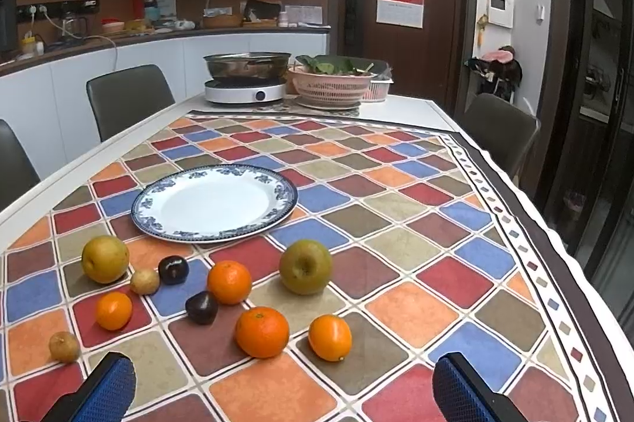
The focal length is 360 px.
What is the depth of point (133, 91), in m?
1.050
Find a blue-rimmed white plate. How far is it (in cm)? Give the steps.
Location: (225, 202)
Edges: (132, 213), (297, 195)
Size in the image = sqrt((297 - 132)**2 + (213 - 195)**2) = 166 px
Actual size ~ 21.8 cm
Distance = focal length * actual size / size in the image = 360 * 21.8 / 166 = 47.3 cm
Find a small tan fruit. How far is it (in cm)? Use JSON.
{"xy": [62, 345], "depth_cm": 24.2}
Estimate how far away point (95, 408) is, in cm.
8.1
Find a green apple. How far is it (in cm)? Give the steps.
Location: (306, 260)
Edges: (305, 239), (305, 294)
Size in the image = 294 - 239 = 55 px
Actual size ~ 4.8 cm
Distance = focal length * actual size / size in the image = 360 * 4.8 / 55 = 31.4 cm
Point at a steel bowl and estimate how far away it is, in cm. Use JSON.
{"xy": [228, 67], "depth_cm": 93.4}
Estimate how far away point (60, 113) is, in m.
1.112
